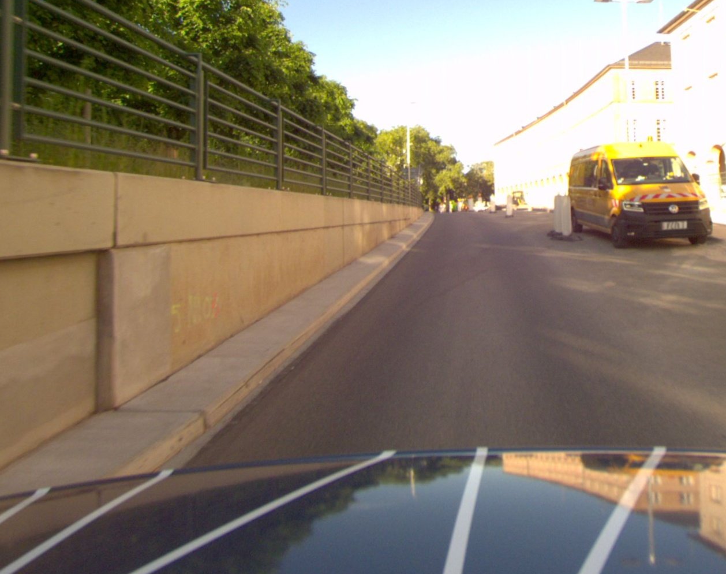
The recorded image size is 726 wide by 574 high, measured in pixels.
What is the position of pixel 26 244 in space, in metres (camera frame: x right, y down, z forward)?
(-1.73, -0.27, 3.31)

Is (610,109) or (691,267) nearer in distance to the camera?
(691,267)

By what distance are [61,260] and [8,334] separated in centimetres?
44

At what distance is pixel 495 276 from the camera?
9127mm

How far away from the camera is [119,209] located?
398 centimetres

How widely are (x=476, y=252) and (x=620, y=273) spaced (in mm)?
4588

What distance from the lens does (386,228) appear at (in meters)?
14.4

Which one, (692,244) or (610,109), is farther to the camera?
(610,109)

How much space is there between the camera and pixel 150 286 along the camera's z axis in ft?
14.3

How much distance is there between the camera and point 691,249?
34.5 feet

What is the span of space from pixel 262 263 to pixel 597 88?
5344 centimetres

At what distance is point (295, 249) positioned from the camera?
7.32m

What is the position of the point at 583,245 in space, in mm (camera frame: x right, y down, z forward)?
(5574, -933, 12479)

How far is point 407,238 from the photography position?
1589cm

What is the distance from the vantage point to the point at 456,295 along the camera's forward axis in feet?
26.3

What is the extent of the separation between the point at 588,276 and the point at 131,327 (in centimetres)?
692

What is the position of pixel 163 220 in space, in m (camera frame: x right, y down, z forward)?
(-1.47, -0.54, 4.48)

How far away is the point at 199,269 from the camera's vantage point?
503 cm

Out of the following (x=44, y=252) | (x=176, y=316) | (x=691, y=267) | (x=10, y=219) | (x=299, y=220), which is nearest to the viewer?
(x=10, y=219)

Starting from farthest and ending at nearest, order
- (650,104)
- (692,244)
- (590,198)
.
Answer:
1. (650,104)
2. (590,198)
3. (692,244)

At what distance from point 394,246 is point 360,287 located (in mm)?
5479

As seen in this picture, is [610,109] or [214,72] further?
[610,109]

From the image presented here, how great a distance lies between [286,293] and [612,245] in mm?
8650
